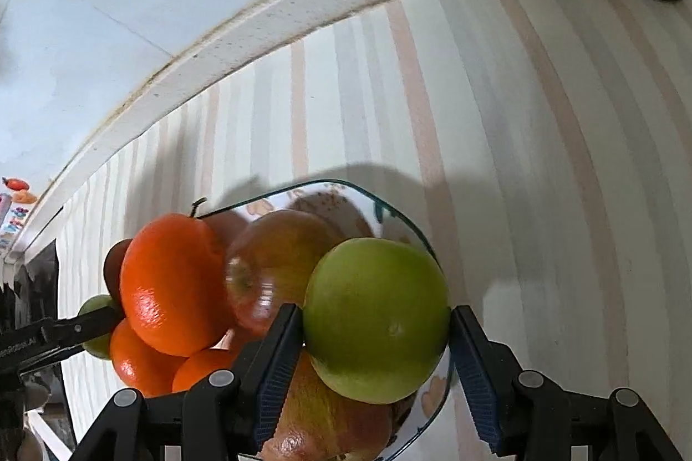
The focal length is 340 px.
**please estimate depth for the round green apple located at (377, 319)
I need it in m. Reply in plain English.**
Roughly 0.097 metres from the viewpoint.

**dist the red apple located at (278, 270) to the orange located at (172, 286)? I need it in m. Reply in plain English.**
About 0.072 metres apart.

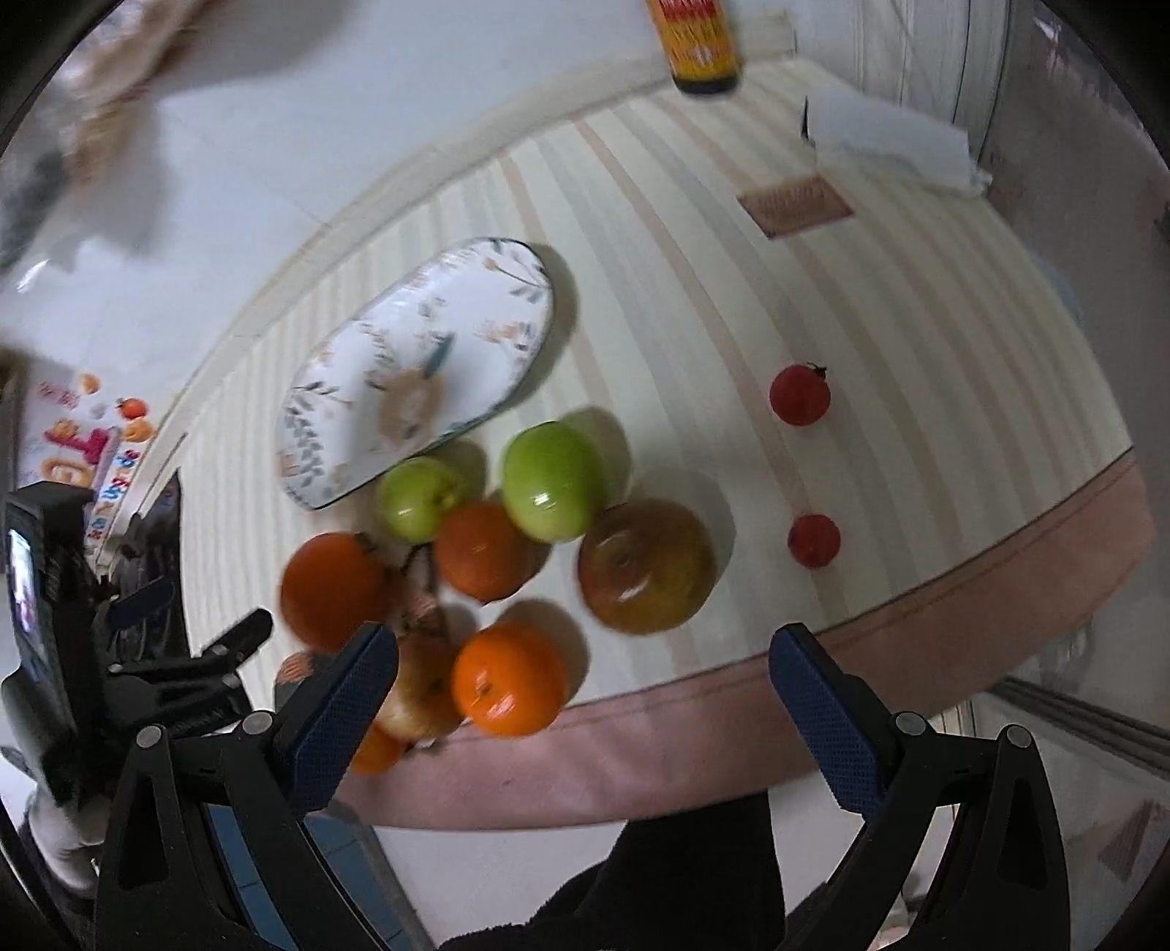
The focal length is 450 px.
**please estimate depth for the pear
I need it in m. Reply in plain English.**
Roughly 0.219 metres from the viewpoint.

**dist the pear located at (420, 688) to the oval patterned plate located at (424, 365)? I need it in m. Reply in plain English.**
About 0.224 metres apart.

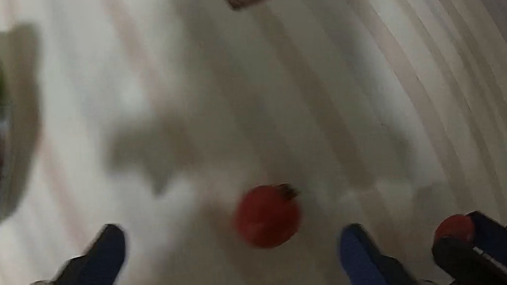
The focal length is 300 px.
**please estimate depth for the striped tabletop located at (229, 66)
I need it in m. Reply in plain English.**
Roughly 0.168 metres from the viewpoint.

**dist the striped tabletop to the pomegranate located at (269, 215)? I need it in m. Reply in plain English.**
About 0.086 metres apart.

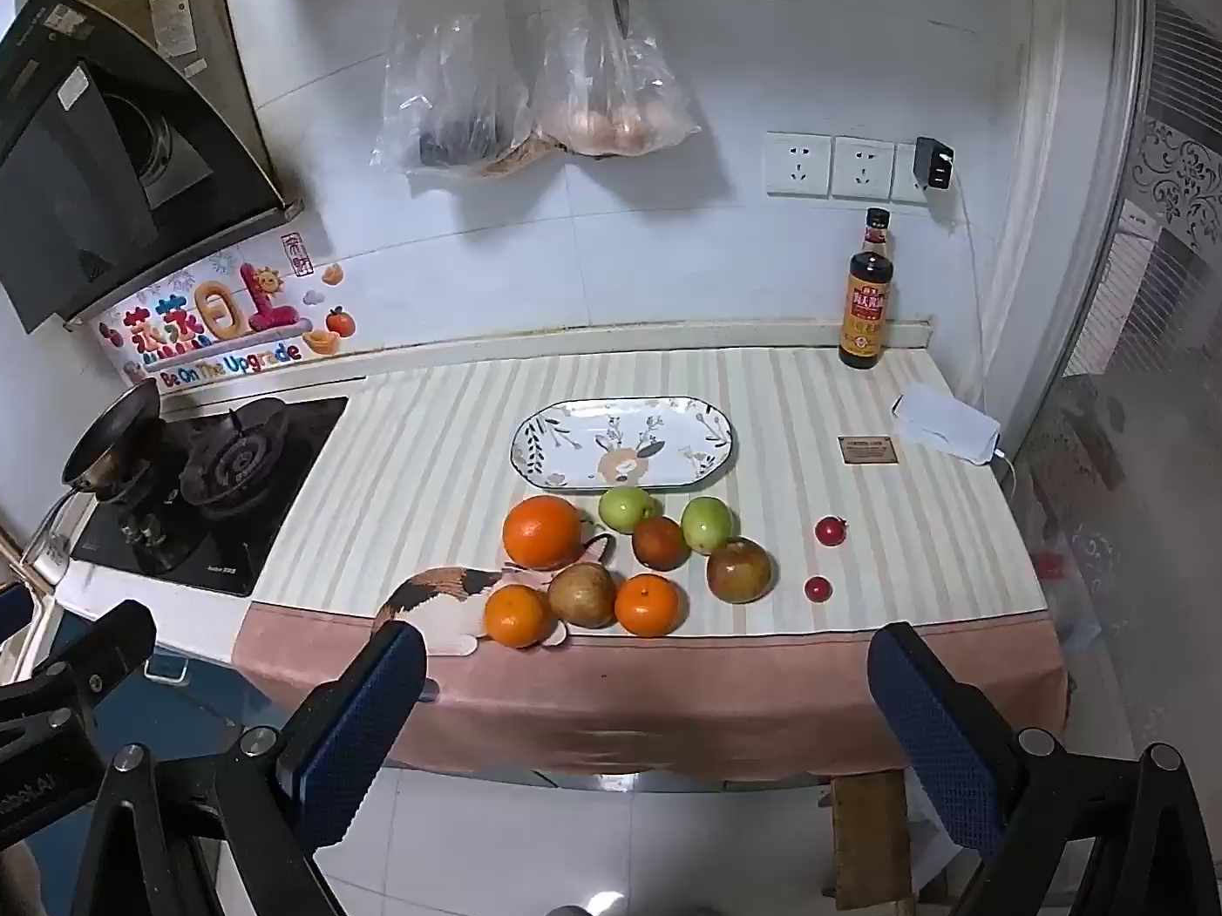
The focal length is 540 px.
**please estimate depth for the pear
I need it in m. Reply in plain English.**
Roughly 0.505 metres from the viewpoint.

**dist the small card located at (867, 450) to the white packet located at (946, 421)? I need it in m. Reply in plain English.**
About 0.132 metres apart.

